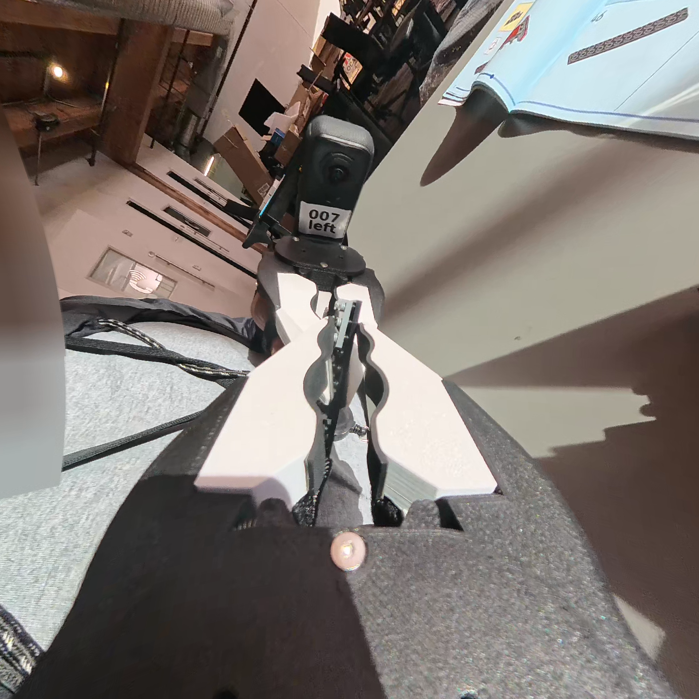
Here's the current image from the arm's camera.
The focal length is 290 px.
Operator: What depth does the camera see the spot at column 188, row 370 at? No need to be exact.
Robot: about 10 inches
Operator: Find the real distance, not the image one, between the spot at column 687, row 559 and the spot at column 327, row 213. No need to be exact.
Robot: about 10 inches
Operator: dist the spot at column 440, row 304 to the spot at column 675, row 666? No need to be exact.
Robot: about 7 inches
Operator: I need the actual distance from the spot at column 188, row 370 to the spot at column 456, row 381, not the on-screen one. No need to be exact.
Robot: about 8 inches
Operator: Need depth of the spot at column 675, row 666 from the camera. No need to be exact.
Robot: about 3 inches
